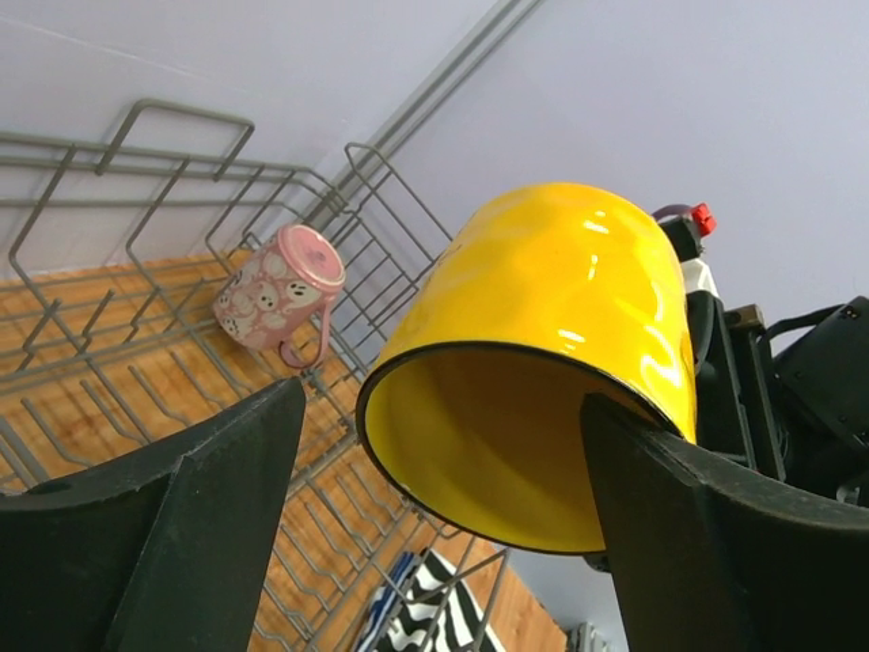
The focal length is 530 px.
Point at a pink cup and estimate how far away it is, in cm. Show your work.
Position in the image: (277, 291)
Edges: (248, 348), (337, 254)
Size in pixels = √((337 − 248)² + (348 − 254)²) = 129 px
True size ≈ 13.5 cm
Depth = focal length × true size ÷ size in pixels = 530 × 13.5 ÷ 129 = 55.5 cm
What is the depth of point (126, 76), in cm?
36.3
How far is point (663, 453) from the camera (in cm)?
9.7
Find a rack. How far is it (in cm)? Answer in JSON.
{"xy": [177, 177], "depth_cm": 48.7}
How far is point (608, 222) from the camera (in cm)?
14.9
